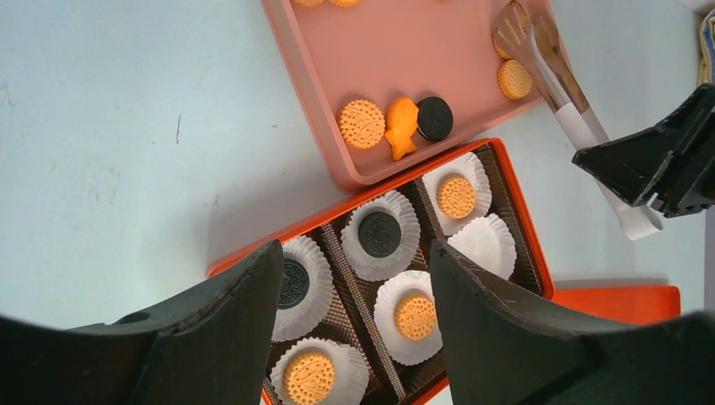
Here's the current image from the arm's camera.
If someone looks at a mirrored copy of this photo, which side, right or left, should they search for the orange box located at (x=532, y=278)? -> Left.
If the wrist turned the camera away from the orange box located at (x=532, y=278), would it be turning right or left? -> Left.
